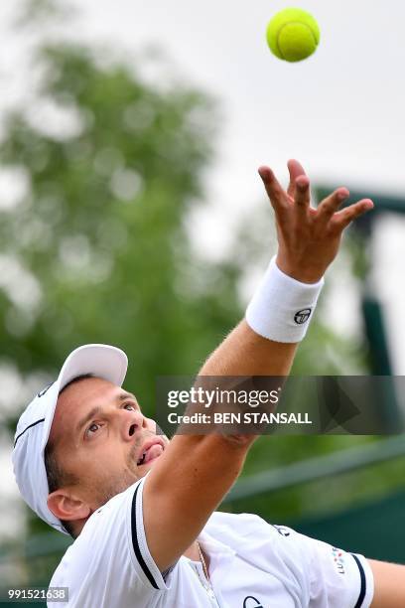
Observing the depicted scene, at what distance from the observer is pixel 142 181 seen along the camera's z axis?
37.6 m

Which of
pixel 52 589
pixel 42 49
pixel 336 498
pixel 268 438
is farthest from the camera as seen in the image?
pixel 42 49

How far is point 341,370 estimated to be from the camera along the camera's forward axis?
3031cm

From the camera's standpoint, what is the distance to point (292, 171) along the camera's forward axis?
6.14 meters

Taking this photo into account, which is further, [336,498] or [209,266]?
[209,266]

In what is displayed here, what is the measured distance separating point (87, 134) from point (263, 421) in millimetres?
31401

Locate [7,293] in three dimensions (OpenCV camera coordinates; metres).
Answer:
(-2.38, -0.13, 31.77)

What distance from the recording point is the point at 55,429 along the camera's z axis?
762 centimetres

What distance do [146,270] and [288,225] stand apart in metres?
24.6

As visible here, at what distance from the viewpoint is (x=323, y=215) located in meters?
6.10

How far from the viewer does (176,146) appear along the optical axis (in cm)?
3784

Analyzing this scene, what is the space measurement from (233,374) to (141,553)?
0.52 meters

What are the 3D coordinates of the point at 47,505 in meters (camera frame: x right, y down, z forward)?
(-0.46, 0.59, 7.64)

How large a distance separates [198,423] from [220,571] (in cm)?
97

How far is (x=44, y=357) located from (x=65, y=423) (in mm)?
23804

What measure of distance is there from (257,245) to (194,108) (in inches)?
199

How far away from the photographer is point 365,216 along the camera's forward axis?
21844 millimetres

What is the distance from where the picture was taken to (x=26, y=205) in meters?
35.9

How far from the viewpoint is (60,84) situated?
37437 mm

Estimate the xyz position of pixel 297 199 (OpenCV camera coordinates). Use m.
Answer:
(0.22, -0.24, 6.05)

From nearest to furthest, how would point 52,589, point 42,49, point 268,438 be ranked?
point 52,589 → point 268,438 → point 42,49

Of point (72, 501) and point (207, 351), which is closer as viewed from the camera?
point (72, 501)

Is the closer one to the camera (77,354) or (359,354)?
(77,354)
